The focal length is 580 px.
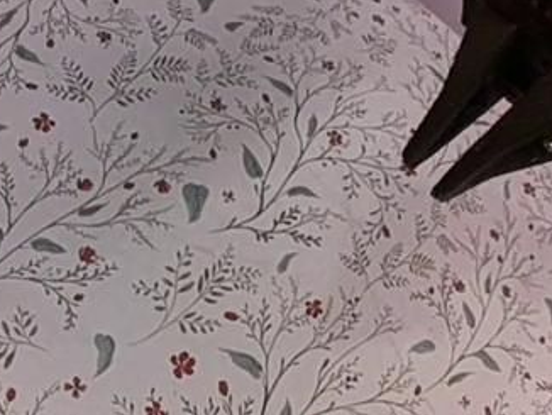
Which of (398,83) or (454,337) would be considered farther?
(398,83)

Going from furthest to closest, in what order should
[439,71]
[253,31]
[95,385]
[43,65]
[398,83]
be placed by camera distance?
[439,71], [398,83], [253,31], [43,65], [95,385]

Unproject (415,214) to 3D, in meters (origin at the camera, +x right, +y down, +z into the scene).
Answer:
(0.121, 0.006, 0.491)

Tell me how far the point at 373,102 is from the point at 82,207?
0.299 m

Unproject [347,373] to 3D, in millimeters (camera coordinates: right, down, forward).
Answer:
(51, 114, 388)

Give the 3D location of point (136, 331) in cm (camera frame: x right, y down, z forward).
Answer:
(-8.6, 7.7, 34.6)

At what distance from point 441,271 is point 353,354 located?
0.121 metres

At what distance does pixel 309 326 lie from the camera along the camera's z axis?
1.300ft

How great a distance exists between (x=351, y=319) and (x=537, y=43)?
0.244 meters

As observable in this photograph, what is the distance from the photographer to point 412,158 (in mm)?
256

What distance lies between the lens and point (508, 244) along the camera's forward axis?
1.707 feet

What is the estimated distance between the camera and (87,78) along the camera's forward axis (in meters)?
0.430

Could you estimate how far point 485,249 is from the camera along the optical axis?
504mm

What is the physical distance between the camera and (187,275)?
379 millimetres

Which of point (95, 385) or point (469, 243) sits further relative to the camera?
point (469, 243)

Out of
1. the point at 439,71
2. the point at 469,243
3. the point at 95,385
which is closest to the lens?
the point at 95,385

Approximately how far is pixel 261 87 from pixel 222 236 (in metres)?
0.158

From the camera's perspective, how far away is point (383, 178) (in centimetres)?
49.7

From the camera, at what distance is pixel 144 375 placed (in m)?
0.334

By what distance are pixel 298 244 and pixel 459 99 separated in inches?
8.26

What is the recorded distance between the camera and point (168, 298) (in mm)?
365

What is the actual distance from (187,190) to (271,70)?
162mm

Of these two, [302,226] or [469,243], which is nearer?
[302,226]
